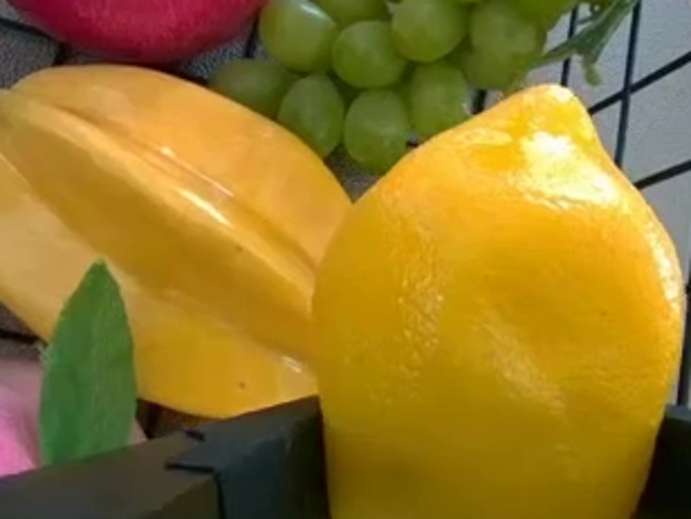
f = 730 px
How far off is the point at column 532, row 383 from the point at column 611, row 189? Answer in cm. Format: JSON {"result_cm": 2.5}
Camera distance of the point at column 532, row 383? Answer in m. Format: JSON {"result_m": 0.082}
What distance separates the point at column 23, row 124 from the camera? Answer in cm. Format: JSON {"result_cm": 15.2}
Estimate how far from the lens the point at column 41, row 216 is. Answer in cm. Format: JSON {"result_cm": 15.4}
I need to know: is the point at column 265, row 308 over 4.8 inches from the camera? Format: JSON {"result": true}
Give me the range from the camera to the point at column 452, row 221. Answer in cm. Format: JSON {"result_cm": 8.5}
